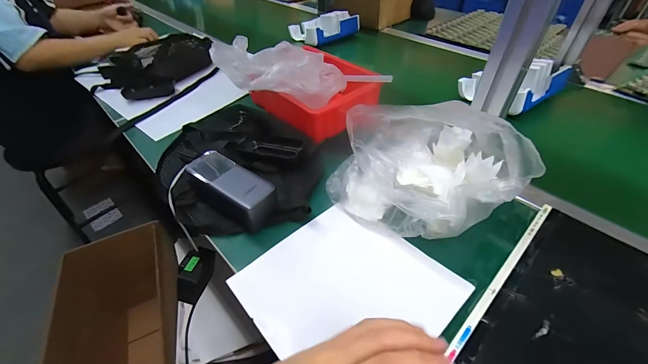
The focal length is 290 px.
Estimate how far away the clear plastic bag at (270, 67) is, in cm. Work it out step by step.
Edges: (210, 49), (346, 87)
Real size ≈ 22.6 cm
Size in the image = √((346 - 210)² + (87 - 49)²) = 141 px
Distance = focal length × real size / size in the image = 290 × 22.6 / 141 = 46.5 cm
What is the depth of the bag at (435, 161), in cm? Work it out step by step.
Edges: (334, 172), (545, 172)
Real size ≈ 26.0 cm
Size in the image = 545 - 334 = 211 px
Distance = focal length × real size / size in the image = 290 × 26.0 / 211 = 35.7 cm
